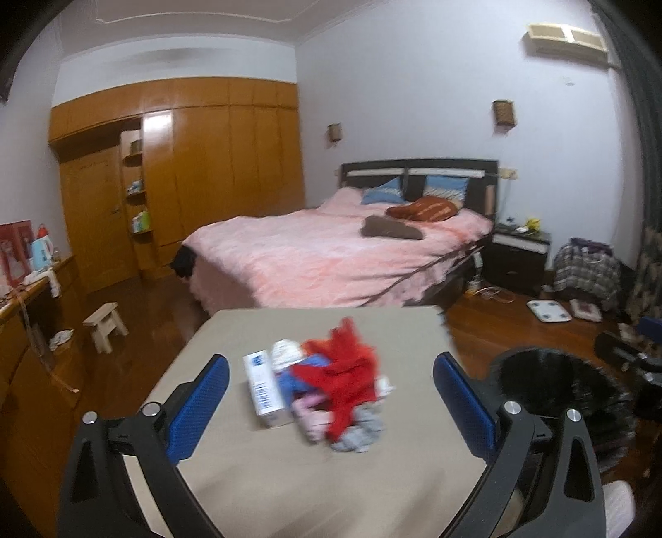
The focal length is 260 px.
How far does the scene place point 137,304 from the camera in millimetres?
1921

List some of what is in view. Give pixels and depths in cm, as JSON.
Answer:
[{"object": "white box", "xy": [264, 389], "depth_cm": 30.8}, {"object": "bench", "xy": [231, 487], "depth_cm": 21.7}]

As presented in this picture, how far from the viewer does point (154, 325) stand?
5.168 ft

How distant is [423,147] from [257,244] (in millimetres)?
2041

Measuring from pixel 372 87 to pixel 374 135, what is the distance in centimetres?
62.9

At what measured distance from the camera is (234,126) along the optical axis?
2.687 m

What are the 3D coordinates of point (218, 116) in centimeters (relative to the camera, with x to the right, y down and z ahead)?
(-143.0, -210.6, 249.8)

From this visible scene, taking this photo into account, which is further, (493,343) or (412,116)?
(412,116)

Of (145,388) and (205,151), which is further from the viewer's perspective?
(205,151)

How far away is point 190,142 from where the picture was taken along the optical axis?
7.811 ft

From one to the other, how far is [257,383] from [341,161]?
320.3 cm

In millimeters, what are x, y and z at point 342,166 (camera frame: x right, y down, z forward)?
(146, -1468, 3002)

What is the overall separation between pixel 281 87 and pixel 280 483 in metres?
4.181

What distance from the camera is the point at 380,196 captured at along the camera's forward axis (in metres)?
2.365

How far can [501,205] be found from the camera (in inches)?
70.43

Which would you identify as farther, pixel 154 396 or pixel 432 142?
pixel 432 142

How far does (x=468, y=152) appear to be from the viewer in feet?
6.071

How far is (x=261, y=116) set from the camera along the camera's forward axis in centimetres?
288.9
